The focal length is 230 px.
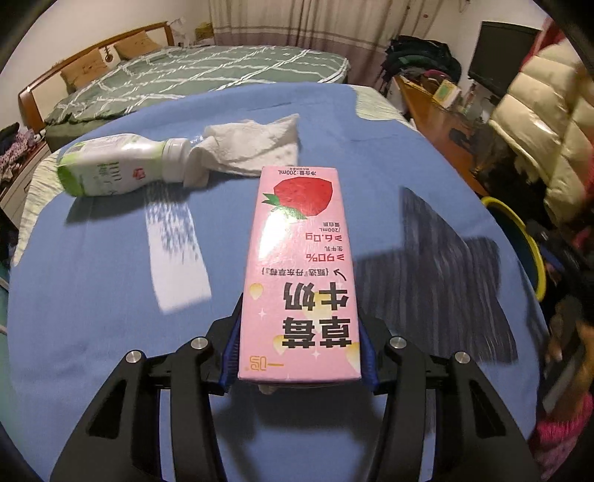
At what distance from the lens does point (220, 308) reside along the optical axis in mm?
128

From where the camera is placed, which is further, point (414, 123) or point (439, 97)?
point (439, 97)

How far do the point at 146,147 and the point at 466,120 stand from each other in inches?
74.63

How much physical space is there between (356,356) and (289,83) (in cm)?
36.3

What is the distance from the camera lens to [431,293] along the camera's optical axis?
146 mm

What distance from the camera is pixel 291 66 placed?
104.1 centimetres

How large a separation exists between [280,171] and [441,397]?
14.0 centimetres

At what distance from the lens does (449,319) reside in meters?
0.136

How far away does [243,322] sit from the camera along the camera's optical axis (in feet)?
0.278

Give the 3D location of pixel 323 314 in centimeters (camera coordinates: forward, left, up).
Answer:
(8.7, -1.1, -2.8)

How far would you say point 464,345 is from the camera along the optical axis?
12.4 cm

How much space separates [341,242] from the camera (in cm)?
10.8

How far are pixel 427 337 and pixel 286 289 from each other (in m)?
0.111

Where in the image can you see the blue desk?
[92,278]

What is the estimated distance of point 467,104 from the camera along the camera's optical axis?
113.0 cm

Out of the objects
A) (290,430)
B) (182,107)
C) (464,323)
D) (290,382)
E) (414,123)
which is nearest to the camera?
(290,382)

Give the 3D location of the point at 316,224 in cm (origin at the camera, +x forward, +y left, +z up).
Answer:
(11.3, -1.1, 1.0)

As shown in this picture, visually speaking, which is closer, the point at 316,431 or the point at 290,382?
the point at 290,382
